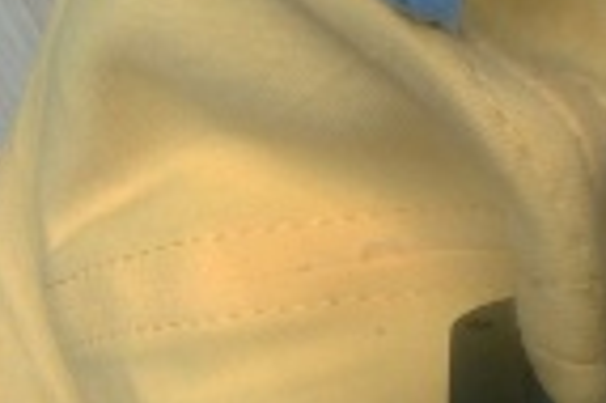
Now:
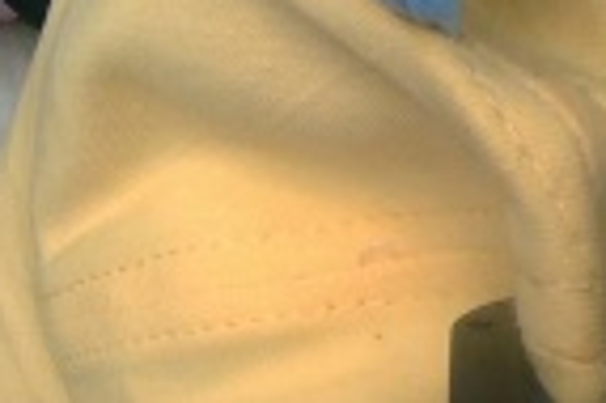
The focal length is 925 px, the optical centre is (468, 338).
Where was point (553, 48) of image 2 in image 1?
moved
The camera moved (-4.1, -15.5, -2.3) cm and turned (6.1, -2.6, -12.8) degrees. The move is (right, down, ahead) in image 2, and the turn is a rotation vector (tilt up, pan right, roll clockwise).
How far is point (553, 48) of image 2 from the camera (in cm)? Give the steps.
Match in image 1: it moved, so can't triangulate
Estimated depth: about 11.0 cm
